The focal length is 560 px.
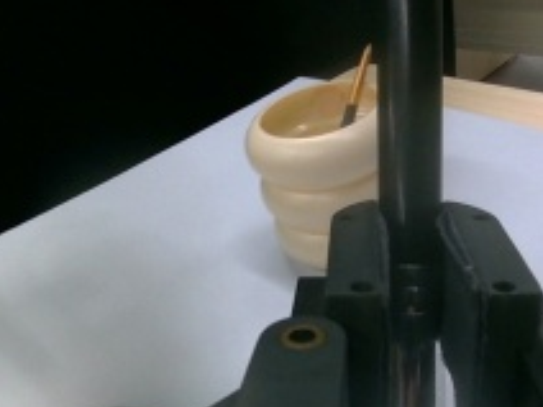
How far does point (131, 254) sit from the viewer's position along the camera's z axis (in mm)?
460

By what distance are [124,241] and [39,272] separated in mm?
69

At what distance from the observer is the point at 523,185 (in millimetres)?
380

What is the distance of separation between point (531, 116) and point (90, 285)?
0.41 metres

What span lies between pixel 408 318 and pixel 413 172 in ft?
0.07

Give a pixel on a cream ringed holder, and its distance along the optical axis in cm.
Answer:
[316, 172], 31.7 cm

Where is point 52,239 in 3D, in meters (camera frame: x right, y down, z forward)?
(-0.187, 0.032, 0.521)

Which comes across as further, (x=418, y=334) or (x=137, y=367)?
(x=137, y=367)

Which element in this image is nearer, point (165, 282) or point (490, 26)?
point (165, 282)

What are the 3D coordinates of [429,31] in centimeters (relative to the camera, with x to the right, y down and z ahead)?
(2.3, -2.5, 8.0)

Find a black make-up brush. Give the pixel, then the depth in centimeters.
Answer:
[408,62], 8.0 centimeters

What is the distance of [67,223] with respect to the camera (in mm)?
537

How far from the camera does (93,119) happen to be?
91.0 cm

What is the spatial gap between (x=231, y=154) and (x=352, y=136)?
0.26m

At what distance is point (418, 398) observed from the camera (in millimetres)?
81

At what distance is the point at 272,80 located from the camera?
107.6cm

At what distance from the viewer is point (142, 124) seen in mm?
953

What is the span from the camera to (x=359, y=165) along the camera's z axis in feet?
1.04

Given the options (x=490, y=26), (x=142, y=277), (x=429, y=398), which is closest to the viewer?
(x=429, y=398)
